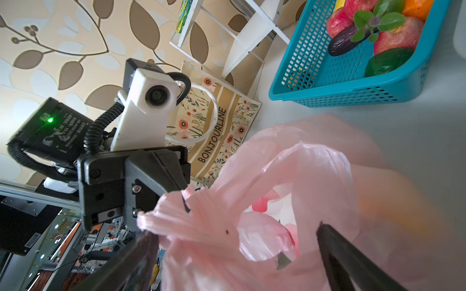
The blue basket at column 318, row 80 — how much sideways and how much up or down to line up?
A. right: 8.0 inches; up: 1.2 inches
B. left: 8.0 inches; up: 1.2 inches
C. left: 8.0 inches; down: 1.2 inches
D. right: 8.0 inches; down: 1.2 inches
A.
From this vantage point, how far off is the blue basket?
A. 28.6 inches
B. 9.1 inches
C. 16.1 inches
D. 50.6 inches
C.
